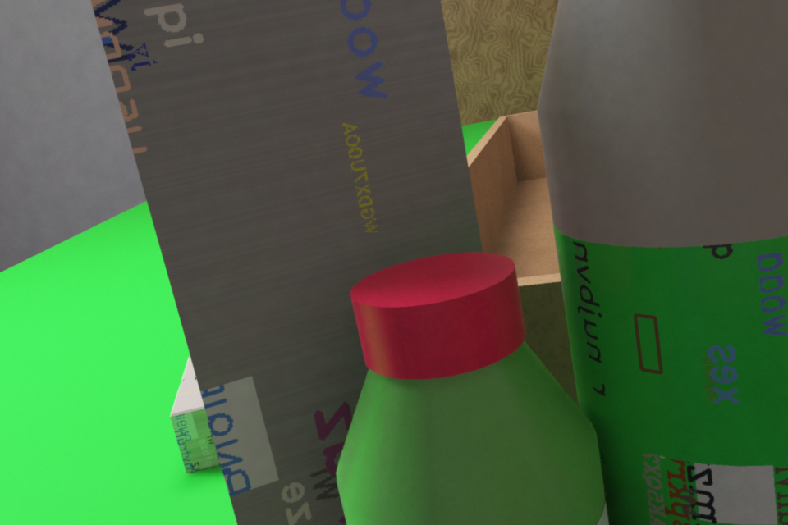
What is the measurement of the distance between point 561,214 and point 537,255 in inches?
15.84

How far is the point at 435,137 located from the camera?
162mm

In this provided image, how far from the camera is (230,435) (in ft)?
0.522

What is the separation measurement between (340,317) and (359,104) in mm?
45

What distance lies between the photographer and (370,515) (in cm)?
12.9

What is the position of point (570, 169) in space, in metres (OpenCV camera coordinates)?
(0.031, -0.016, 0.131)

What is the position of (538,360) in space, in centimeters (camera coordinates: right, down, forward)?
(2.6, 1.8, 13.8)

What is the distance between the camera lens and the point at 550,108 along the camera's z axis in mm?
133

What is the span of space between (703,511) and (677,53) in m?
0.078

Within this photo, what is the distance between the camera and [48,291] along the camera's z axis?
0.758 m

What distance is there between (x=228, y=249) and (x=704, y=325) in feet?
0.294

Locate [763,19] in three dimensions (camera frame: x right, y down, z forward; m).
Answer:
(0.054, -0.035, 0.110)

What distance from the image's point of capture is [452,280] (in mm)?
132

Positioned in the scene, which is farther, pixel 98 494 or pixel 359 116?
pixel 98 494

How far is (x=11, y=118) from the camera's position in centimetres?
304.3

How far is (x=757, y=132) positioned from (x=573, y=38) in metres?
0.034

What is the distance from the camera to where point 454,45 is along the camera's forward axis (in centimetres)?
155.3

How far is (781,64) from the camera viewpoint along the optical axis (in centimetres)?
10.9

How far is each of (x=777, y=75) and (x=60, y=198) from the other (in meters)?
3.324
